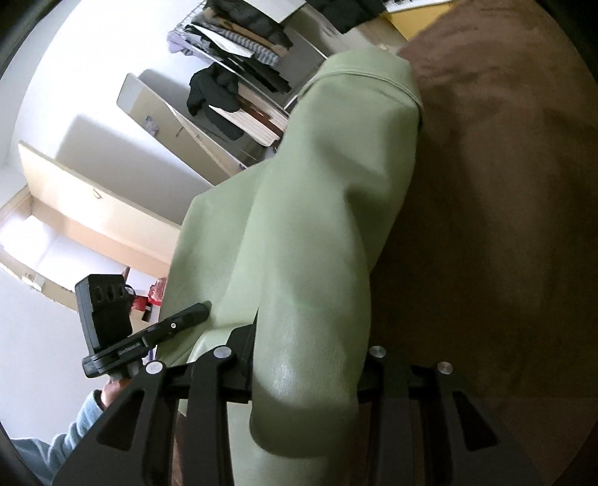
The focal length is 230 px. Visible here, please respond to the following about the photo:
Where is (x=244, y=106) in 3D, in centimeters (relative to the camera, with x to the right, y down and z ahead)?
(-34.7, -90.6, 124.3)

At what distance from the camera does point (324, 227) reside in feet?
0.307

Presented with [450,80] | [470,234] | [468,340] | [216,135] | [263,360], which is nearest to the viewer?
[263,360]

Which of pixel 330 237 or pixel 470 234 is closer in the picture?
pixel 330 237

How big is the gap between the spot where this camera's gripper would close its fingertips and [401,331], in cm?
7.0

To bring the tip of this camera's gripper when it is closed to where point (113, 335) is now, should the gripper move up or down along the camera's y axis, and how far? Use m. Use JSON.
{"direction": "down", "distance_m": 0.051}

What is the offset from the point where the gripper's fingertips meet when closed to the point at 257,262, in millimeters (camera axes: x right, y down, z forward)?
(-28, -27, 19)

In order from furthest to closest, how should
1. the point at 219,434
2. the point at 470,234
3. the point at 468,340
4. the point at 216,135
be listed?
the point at 216,135
the point at 470,234
the point at 468,340
the point at 219,434

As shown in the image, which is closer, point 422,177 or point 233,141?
point 422,177

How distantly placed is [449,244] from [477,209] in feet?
0.111

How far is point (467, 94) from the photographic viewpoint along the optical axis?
143 mm

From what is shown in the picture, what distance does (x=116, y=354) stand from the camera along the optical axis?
0.140 m

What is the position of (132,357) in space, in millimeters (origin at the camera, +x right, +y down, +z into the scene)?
(-142, 92, 142)

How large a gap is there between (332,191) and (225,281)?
0.125 metres

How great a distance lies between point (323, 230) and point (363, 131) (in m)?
0.064

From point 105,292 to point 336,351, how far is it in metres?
0.237

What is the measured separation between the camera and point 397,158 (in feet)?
0.346

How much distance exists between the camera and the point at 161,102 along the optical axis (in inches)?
66.09

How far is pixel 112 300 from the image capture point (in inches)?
7.17

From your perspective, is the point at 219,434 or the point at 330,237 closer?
the point at 219,434

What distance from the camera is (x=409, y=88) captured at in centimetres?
10.5

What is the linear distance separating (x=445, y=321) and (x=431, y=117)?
7.23 inches

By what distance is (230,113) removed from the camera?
1.251m

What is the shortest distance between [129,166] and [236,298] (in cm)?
190.8

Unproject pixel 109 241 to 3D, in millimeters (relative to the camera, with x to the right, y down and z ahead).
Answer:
(-1742, -68, 1590)

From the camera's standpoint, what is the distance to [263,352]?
0.076 m

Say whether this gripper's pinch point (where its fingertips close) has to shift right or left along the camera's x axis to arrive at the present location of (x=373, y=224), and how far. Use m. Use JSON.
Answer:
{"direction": "right", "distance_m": 0.035}
